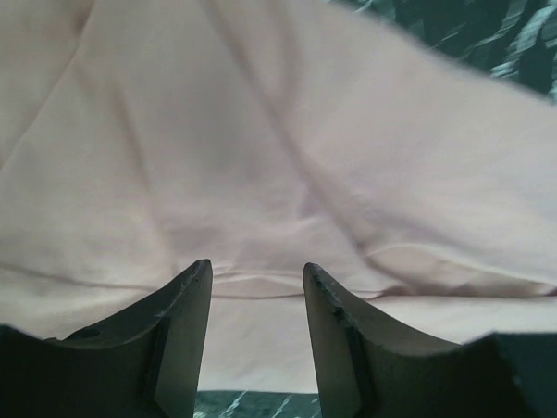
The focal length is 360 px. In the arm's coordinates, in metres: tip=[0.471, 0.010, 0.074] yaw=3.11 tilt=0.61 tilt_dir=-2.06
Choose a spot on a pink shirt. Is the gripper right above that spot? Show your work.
Pink shirt: at (242, 158)
Where the gripper would land: (233, 237)
Offset right in the image: about 0.008 m
Offset up in the image: about 0.039 m
Image right, in the arm's axes = (cos(yaw), sin(yaw)) = (cos(3.11), sin(3.11)) = (-1.000, 0.032)
Image up, in the arm's axes = (-sin(yaw), cos(yaw)) = (-0.032, -1.000)
Move = offset right * image right + offset up * image up = 0.008 * (-1.000, 0.032) + 0.039 * (-0.032, -1.000) = (-0.009, -0.039) m
New position = tip + move = (0.471, 0.010) + (-0.009, -0.039) = (0.462, -0.029) m
Distance to move = sqrt((-0.009)^2 + (-0.039)^2) = 0.040 m
Lined up (within 0.02 m)? 0.040 >= 0.02, so no
